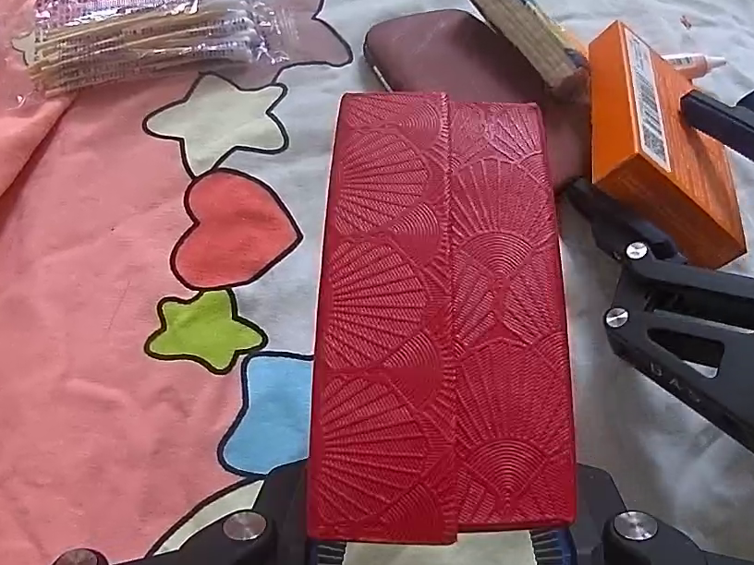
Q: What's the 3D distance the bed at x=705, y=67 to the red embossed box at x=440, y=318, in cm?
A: They're about 29.1 centimetres apart.
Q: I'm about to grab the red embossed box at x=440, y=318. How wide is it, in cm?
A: roughly 3.3 centimetres
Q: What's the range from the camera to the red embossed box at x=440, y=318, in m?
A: 0.072 metres from the camera.
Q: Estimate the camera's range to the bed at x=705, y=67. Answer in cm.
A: It's roughly 28.5 centimetres from the lens.
